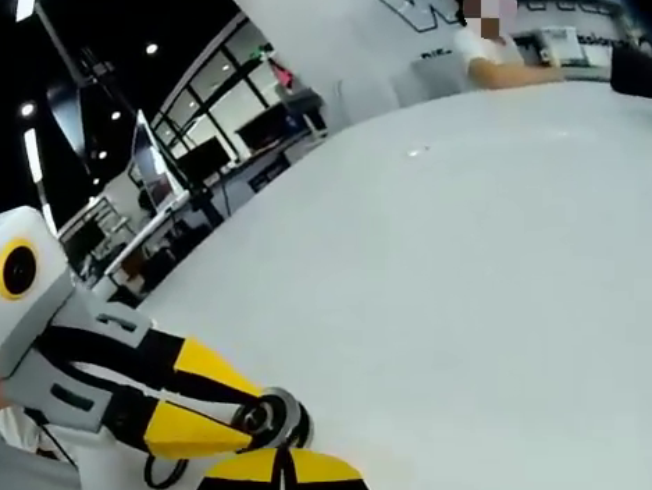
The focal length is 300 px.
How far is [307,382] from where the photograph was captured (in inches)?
6.03

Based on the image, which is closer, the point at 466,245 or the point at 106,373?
the point at 466,245

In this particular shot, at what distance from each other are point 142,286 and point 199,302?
3.139 meters

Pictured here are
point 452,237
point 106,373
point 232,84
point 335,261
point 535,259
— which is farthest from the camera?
point 232,84

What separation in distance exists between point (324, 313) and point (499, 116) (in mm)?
435

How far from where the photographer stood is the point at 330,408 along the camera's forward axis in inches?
5.17

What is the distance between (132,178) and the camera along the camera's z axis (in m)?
3.784

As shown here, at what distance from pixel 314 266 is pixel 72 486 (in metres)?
0.352

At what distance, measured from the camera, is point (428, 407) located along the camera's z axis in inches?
4.30

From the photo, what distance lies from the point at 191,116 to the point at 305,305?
418.3cm

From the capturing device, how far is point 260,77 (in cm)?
280.0

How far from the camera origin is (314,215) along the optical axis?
0.375m

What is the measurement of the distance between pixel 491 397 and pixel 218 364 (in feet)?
0.423

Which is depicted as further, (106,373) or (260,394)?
(106,373)

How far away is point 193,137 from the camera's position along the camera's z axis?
3.671 metres

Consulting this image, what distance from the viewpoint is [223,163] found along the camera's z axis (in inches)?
92.39

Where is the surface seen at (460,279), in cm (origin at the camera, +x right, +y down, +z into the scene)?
(8.3, 1.7, 16.5)

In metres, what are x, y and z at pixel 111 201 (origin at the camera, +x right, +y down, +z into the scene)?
(-3.142, -0.823, 3.558)

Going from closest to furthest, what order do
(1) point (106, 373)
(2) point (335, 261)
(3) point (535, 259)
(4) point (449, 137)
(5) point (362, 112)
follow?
(3) point (535, 259)
(2) point (335, 261)
(1) point (106, 373)
(4) point (449, 137)
(5) point (362, 112)

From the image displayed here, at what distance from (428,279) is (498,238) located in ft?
0.195

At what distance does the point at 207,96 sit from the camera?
321.1 cm

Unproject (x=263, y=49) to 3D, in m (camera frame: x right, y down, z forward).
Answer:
(-0.545, -2.094, 2.554)
